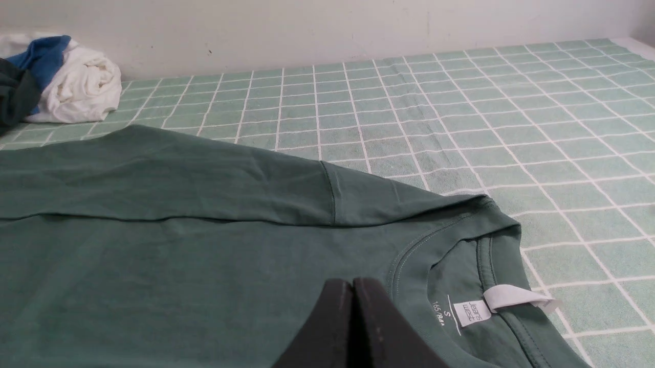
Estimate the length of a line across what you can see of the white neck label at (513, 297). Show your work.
Actual span ≈ 4.5 cm
Edges: (484, 297), (553, 299)
Span in pixels = √((553 - 484)² + (299 - 297)²) = 69 px
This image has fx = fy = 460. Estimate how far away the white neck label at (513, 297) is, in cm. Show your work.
Distance from the camera = focal length × actual span / span in pixels = 460 × 4.5 / 69 = 30.0 cm
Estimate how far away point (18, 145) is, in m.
0.569
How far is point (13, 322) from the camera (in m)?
0.323
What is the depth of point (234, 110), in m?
0.615
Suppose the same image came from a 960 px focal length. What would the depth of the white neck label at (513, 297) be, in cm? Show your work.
Distance from the camera = focal length × actual span / span in pixels = 960 × 4.5 / 69 = 62.6 cm
